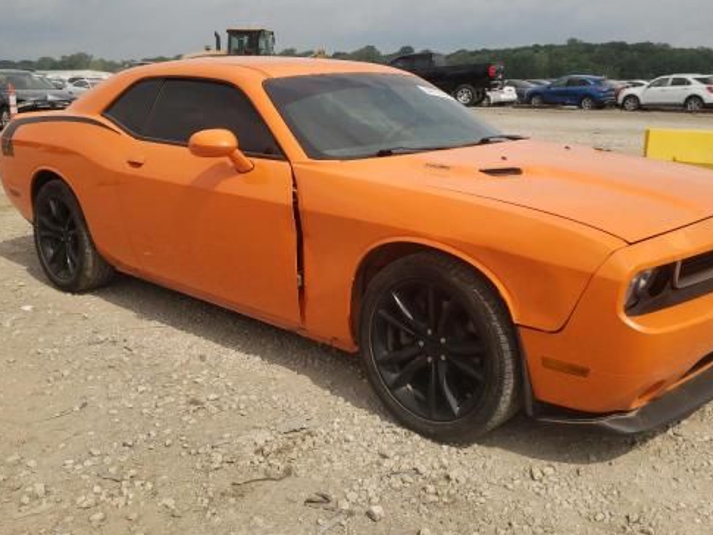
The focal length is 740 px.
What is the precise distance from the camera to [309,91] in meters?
3.66

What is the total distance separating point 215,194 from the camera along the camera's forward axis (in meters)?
3.58

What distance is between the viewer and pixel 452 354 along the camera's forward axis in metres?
2.86

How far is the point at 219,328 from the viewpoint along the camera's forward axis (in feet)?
13.8

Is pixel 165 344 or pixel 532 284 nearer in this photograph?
pixel 532 284

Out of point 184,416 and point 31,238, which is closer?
point 184,416

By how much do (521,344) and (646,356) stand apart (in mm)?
430

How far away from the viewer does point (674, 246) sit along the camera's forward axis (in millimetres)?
2415

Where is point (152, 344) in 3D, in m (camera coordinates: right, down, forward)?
(-1.09, 0.41, 4.01)

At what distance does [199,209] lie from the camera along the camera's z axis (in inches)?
145

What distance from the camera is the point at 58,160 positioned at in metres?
4.69

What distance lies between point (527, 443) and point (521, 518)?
0.48 meters

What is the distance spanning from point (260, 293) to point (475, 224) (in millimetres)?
1265

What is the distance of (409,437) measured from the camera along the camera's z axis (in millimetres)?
3001

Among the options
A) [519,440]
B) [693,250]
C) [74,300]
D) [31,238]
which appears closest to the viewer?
[693,250]

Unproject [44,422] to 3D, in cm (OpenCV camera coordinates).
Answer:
(-132, 66, 323)

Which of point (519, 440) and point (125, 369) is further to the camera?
point (125, 369)

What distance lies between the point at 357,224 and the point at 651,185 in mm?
1183

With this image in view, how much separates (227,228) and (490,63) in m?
23.9

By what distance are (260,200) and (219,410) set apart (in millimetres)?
946

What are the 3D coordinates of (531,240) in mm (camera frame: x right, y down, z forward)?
(600, -93, 2506)

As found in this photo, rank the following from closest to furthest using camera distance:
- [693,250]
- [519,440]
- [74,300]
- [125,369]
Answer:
[693,250] < [519,440] < [125,369] < [74,300]

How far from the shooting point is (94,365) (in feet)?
12.4
